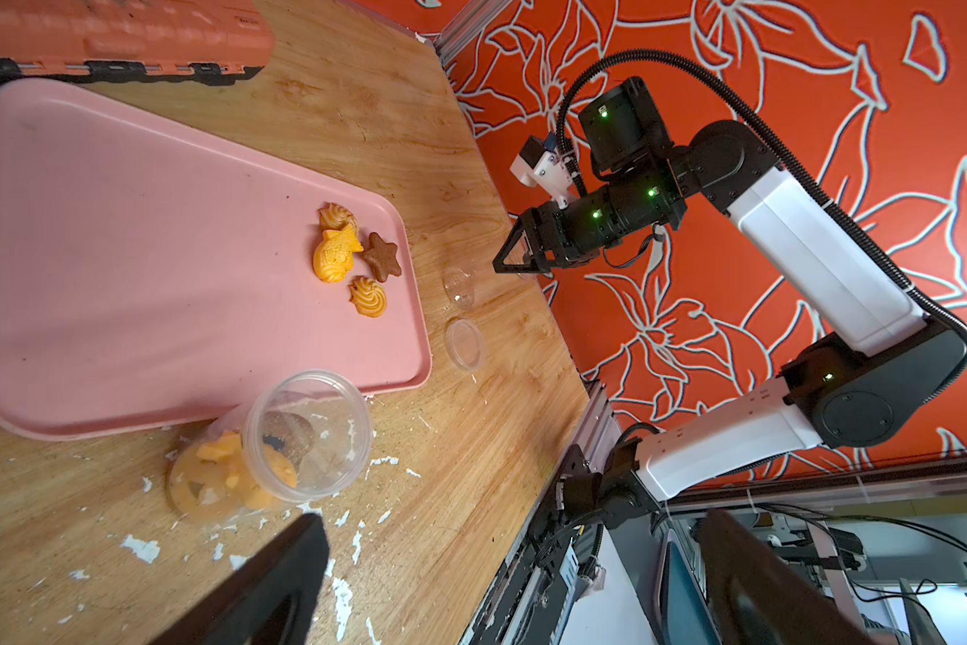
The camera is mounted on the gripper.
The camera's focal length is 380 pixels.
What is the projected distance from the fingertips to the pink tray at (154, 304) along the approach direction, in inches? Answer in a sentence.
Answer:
For the fingertips to be even with the pink tray at (154, 304), the arm must advance 6.9 in.
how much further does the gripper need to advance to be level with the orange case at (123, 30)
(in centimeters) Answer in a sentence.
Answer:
The fingertips would come level with the orange case at (123, 30) after a forward move of 24.5 cm.
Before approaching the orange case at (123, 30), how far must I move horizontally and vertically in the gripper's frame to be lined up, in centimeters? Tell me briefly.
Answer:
Go 25.7 cm to the left and 13.0 cm up.
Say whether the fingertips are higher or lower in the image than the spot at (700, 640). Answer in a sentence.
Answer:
In the image, the fingertips appear higher than the spot at (700, 640).
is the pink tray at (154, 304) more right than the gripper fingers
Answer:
no
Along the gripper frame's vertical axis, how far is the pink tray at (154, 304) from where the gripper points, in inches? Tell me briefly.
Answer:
Go 1.0 in down.
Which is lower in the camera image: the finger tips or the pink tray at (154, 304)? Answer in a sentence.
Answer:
The finger tips are lower in the camera image.
